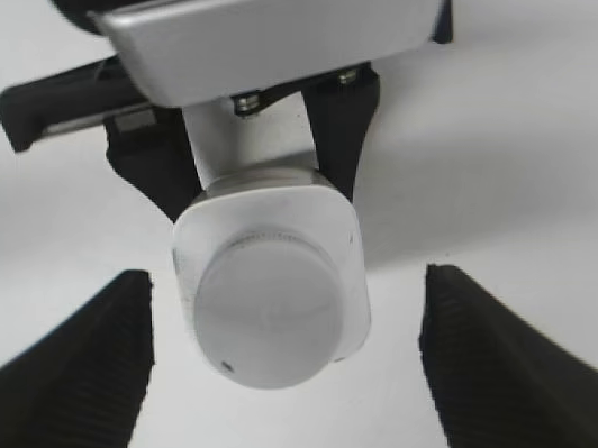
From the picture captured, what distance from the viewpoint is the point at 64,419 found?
0.257ft

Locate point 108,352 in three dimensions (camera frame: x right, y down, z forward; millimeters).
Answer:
(-32, 22, 95)

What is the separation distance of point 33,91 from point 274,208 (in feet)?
0.291

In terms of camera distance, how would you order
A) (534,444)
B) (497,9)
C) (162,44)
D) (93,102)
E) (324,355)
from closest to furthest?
(534,444)
(162,44)
(324,355)
(93,102)
(497,9)

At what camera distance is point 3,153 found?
260mm

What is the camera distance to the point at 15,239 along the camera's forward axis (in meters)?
0.270

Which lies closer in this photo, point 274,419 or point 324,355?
point 324,355

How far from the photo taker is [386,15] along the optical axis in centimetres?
10.2

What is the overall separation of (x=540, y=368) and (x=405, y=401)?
0.653 ft

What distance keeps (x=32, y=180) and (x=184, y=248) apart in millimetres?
153

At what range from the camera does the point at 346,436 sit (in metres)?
0.276

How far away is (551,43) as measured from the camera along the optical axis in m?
0.231

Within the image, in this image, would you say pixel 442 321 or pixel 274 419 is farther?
pixel 274 419

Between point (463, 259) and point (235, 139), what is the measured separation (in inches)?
4.62

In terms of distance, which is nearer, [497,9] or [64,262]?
[497,9]

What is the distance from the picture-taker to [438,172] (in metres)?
0.246

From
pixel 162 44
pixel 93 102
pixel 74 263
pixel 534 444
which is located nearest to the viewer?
pixel 534 444

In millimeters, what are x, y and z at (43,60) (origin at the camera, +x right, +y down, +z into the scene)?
(-117, -75, 249)

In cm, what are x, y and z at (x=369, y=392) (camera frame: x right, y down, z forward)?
(3.4, 8.0, 27.0)

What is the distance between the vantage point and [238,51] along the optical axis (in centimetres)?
10.1

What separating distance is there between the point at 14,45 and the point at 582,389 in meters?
0.262

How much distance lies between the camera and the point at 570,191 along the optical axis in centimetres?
24.3

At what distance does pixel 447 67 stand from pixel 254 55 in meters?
0.157
